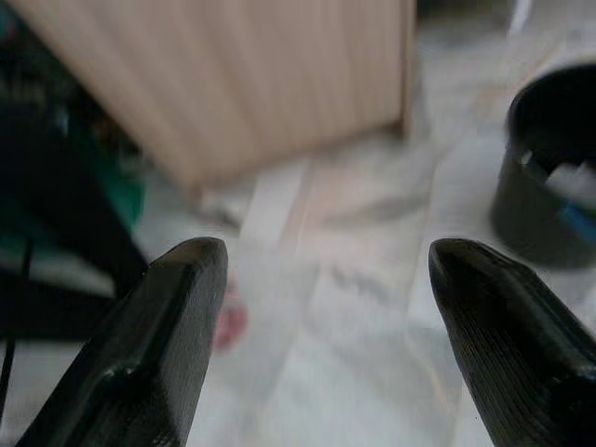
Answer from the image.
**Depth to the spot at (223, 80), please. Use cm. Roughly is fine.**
68

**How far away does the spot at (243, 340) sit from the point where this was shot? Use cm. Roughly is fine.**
81

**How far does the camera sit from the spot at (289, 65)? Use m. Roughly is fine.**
0.68

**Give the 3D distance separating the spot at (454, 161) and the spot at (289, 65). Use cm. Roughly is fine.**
46

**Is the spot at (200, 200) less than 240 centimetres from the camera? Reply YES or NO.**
YES

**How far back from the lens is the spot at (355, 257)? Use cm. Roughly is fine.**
84

